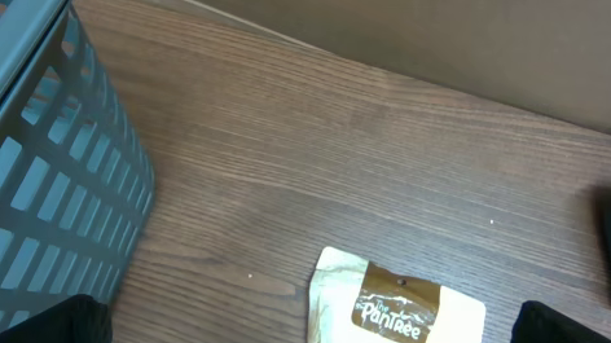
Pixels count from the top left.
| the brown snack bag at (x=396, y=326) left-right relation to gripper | Right. |
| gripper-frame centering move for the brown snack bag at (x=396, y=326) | Right by 76 millimetres / down by 203 millimetres. |
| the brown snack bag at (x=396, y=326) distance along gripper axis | 192 millimetres. |
